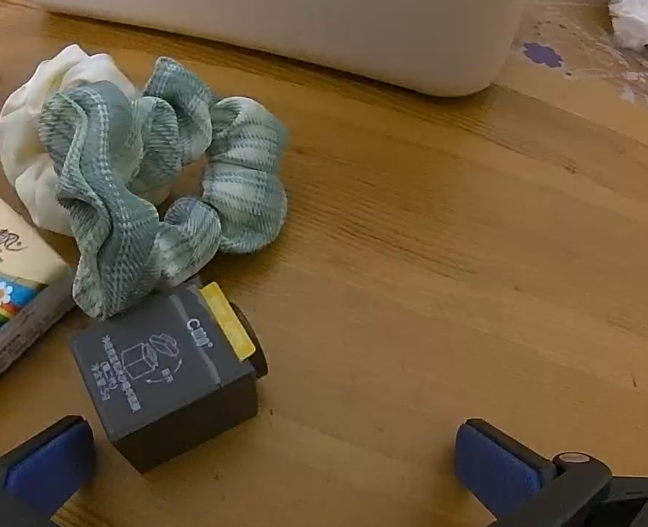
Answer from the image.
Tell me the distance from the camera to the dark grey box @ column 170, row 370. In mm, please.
126 millimeters
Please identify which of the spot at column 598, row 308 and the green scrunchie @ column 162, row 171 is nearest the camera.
the green scrunchie @ column 162, row 171
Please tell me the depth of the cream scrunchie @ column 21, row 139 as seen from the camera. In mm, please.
171 millimeters
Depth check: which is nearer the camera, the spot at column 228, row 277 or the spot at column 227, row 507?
the spot at column 227, row 507
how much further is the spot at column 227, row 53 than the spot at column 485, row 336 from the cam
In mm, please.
78 millimeters
